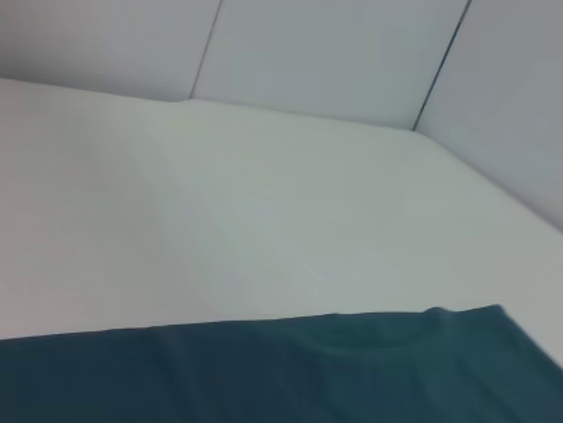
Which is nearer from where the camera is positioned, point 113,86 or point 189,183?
point 189,183

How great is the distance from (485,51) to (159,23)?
469 millimetres

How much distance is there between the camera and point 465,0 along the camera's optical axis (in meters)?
1.127

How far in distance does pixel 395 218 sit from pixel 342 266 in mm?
164

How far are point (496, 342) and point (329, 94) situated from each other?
492 mm

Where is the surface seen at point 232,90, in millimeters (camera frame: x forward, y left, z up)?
(992, 60, 147)

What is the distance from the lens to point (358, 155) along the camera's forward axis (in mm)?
1006

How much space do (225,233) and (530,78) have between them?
1.831 ft

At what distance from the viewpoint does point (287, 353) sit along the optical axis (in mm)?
559

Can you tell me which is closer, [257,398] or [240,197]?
[257,398]

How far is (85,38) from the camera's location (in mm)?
853

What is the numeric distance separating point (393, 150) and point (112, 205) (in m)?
0.503

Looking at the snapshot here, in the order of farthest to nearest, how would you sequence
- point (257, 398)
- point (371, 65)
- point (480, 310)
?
point (371, 65), point (480, 310), point (257, 398)

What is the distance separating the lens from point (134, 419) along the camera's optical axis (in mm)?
449

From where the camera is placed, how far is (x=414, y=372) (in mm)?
596

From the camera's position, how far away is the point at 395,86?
1.141m

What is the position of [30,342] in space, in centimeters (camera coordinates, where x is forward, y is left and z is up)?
(47.5, 14.5, -7.6)

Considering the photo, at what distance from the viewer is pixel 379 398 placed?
552mm

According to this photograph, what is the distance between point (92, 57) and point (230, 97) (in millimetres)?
192

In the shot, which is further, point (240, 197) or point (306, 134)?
point (306, 134)

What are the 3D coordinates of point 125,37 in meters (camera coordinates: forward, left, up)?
(0.877, 0.168, 0.188)

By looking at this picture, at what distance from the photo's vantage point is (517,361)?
665 mm

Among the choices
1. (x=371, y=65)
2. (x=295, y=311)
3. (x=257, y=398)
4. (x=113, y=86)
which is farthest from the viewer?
(x=371, y=65)
